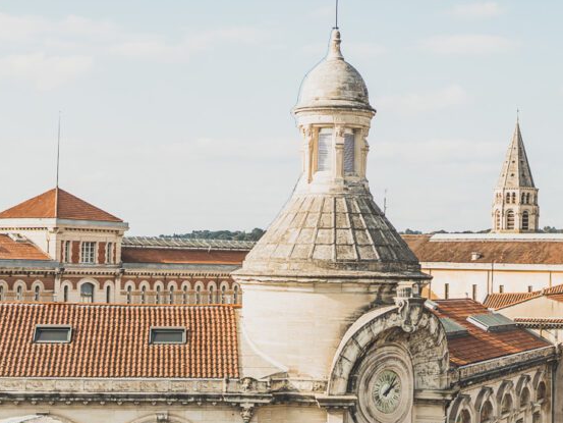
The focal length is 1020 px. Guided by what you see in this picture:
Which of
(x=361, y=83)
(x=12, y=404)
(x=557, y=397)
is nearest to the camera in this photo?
(x=12, y=404)

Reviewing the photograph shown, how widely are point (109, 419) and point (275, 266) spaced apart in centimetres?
639

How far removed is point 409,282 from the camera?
29.9 metres

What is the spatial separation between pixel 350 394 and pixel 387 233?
18.7 ft

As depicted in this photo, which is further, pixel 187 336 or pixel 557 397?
pixel 557 397

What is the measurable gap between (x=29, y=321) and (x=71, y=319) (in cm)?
128

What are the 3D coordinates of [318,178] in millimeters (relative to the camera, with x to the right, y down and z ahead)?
(1177, -1040, 32649)

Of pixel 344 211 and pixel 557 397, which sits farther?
pixel 557 397

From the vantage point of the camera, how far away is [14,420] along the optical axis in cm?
2595

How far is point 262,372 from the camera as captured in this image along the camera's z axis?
29.4 m

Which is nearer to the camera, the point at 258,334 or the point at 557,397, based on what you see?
the point at 258,334

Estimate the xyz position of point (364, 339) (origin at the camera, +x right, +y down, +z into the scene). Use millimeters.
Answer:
(2355, 3623, 28591)

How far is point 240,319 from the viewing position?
32033 millimetres

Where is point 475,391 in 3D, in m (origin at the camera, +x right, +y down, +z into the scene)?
(6.61, 6.14, 34.17)

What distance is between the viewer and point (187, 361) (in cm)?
3019

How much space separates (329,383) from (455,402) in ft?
19.6

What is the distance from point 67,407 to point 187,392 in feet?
10.9

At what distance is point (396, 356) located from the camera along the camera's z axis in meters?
29.7

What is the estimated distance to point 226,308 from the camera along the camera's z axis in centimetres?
3314

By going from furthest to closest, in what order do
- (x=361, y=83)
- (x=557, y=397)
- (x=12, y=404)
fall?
(x=557, y=397) > (x=361, y=83) > (x=12, y=404)

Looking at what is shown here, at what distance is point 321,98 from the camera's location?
33.1 m

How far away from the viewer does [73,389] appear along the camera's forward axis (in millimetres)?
28385

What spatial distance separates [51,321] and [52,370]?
2.72 m
